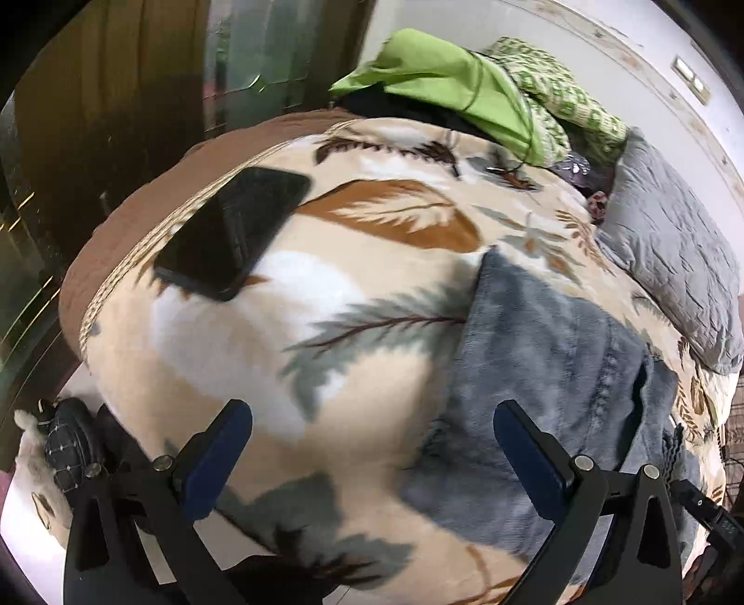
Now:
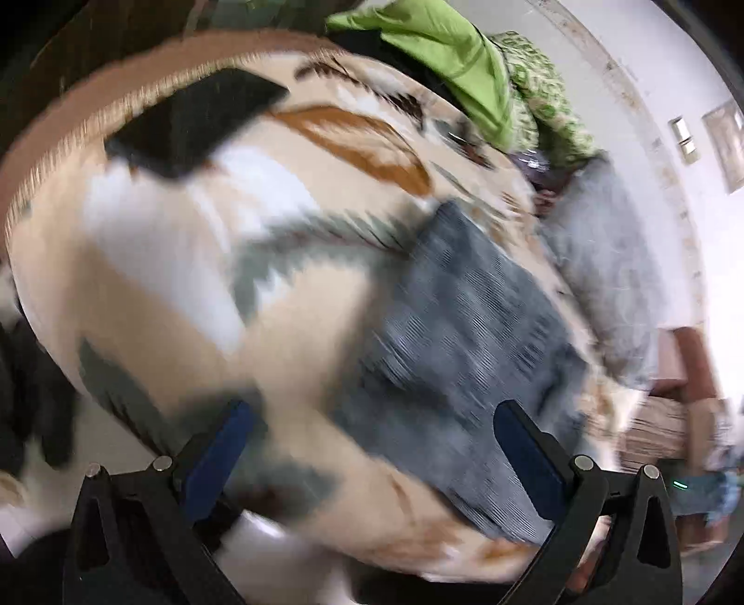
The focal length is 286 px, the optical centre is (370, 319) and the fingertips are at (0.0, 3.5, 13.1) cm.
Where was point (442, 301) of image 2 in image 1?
[497, 367]
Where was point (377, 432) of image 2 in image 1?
[442, 506]
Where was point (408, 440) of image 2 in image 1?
[472, 510]
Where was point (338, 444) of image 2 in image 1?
[409, 520]
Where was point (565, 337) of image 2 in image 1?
[643, 356]
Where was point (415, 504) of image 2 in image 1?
[494, 570]
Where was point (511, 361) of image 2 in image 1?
[580, 408]
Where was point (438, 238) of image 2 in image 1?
[485, 298]
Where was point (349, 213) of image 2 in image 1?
[396, 294]
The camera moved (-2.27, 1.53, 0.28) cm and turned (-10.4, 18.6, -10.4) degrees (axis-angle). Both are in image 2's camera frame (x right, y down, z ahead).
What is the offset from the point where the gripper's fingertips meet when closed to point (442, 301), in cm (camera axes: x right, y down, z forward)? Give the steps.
In image 1: (497, 367)
Lens distortion: too large to triangulate
Depth by eye ≈ 15.0 cm
Right of the camera = (x − centre x) × depth / focal length = (442 − 370) × 15.0 / 286 = 3.8 cm
Down from the camera = (y − centre y) × depth / focal length = (301 − 319) × 15.0 / 286 = -0.9 cm
Offset = (right, down, depth) − fingertips = (3.8, -0.9, 15.0) − (0.0, 3.5, 13.1) = (3.8, -4.4, 1.9) cm
Is that point where the fingertips would close? no
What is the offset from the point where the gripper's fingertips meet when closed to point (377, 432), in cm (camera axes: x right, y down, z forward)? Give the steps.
In image 1: (442, 506)
Lens distortion: too large to triangulate
Depth by eye ≈ 12.4 cm
Right of the camera ≈ 0.3 cm
Down from the camera ≈ 5.1 cm
Offset = (right, down, depth) − fingertips = (0.3, 5.1, 12.4) − (0.0, 3.5, 13.1) = (0.3, 1.6, -0.7) cm
Is that point where the fingertips would close? maybe
